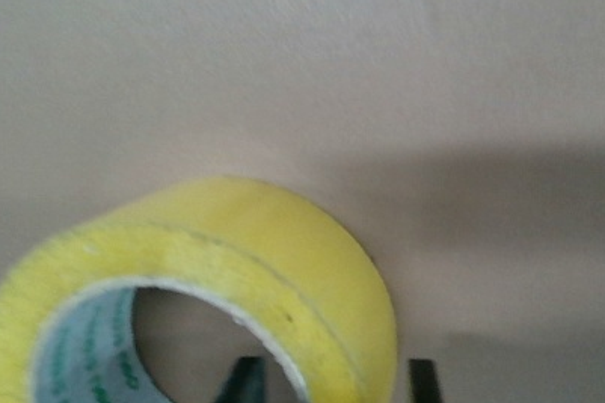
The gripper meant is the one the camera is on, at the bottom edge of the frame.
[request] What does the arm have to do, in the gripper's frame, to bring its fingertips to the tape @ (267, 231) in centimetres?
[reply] Left 1.7 cm, up 4.8 cm and back 0.6 cm
